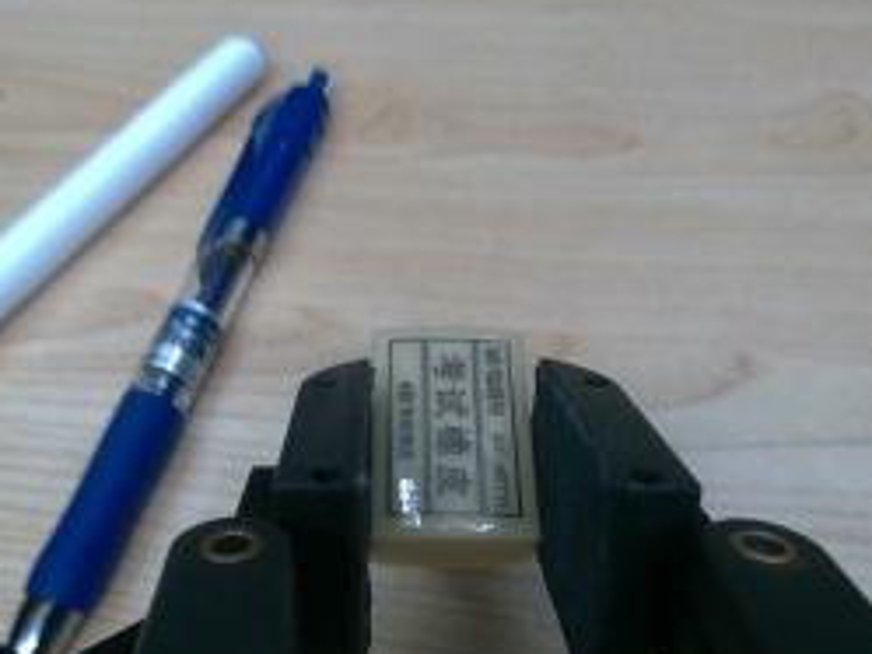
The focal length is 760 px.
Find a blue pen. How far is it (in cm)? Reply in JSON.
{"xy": [75, 561], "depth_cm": 12.3}
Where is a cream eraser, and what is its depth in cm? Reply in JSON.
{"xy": [453, 438], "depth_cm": 10.3}
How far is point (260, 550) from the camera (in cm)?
7.1
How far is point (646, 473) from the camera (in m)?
0.08
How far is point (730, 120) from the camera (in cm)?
17.4
